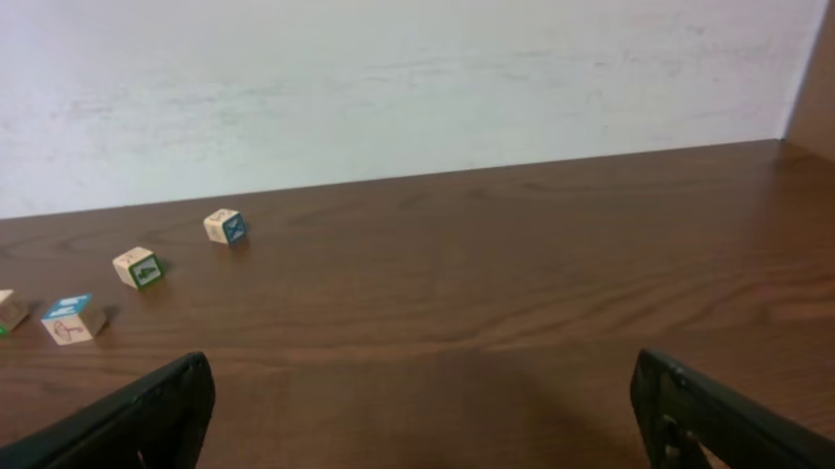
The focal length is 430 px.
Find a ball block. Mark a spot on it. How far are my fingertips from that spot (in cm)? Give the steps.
Where the fingertips would meet: at (412, 388), depth ≈ 9.5 cm
Ball block: at (140, 271), depth ≈ 43.5 cm
Forward = object depth − fingertip depth = 43.5 − 9.5 = 34.0 cm
Right of the fingertips ≈ -28.3 cm
Down from the fingertips ≈ 0.5 cm
Total distance = √(forward² + right² + down²) = √(34.0² + (-28.3)² + 0.5²) = 44.2 cm
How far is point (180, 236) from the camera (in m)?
0.523
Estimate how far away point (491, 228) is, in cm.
47.3
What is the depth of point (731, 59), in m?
0.561
